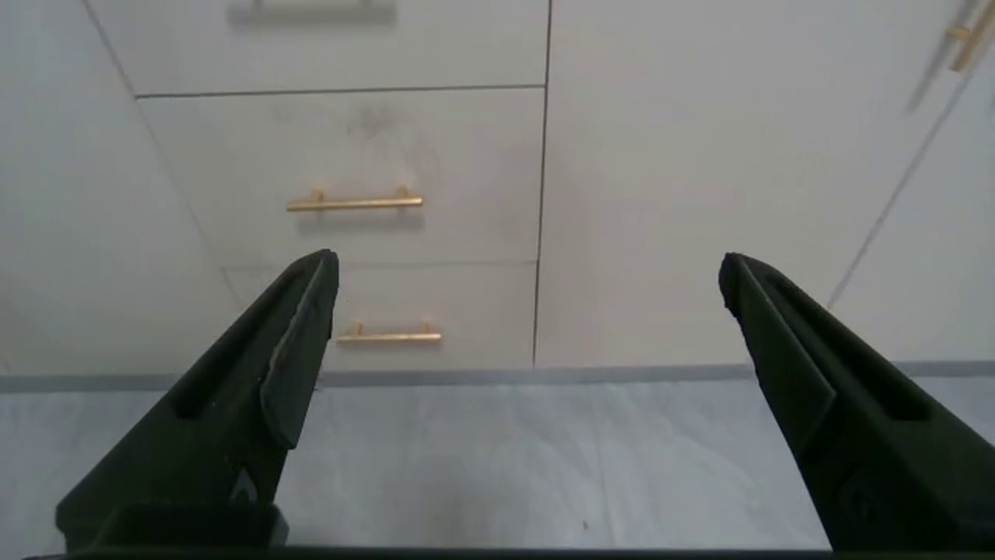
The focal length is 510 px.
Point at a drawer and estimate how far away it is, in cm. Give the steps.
Location: (195, 45)
Edges: (112, 47), (544, 47)
Span in the image = 544 - 112 = 432 px
True span ≈ 41.1 cm
Distance from the camera = focal length · true span / span in the image = 510 · 41.1 / 432 = 48.5 cm
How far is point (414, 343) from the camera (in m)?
0.802
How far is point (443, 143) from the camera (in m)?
0.565
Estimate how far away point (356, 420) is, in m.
0.871
